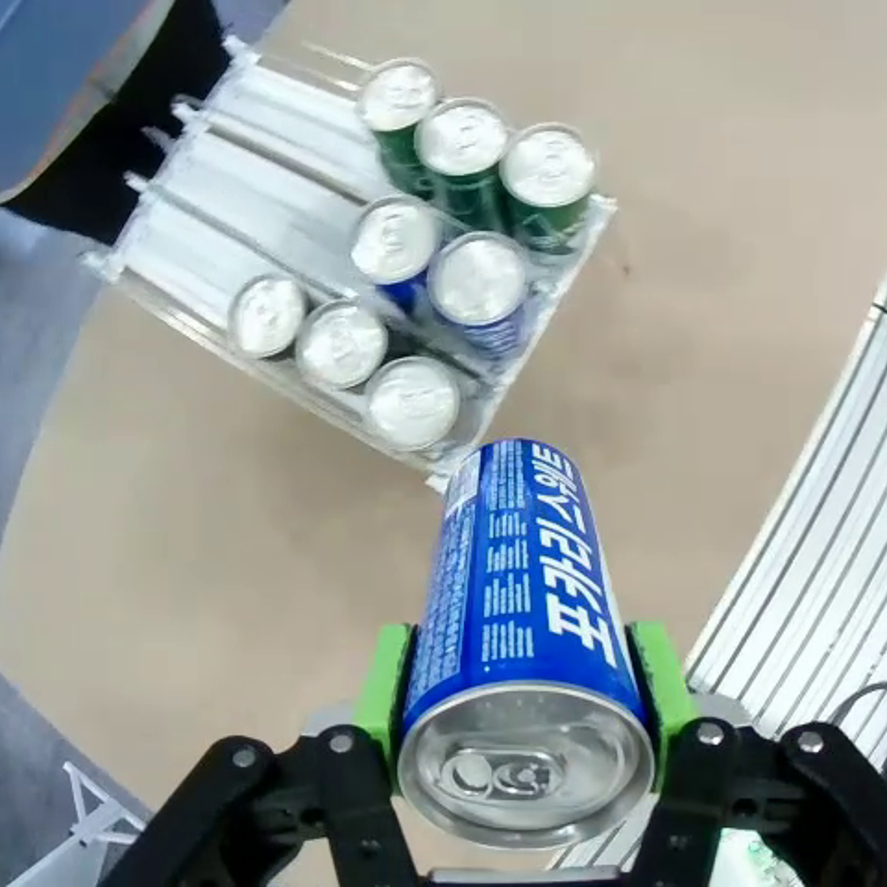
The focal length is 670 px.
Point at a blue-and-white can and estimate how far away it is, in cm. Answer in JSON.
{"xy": [525, 753], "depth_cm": 11.1}
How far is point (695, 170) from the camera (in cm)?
48.7
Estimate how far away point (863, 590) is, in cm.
60.5
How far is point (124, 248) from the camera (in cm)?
50.1
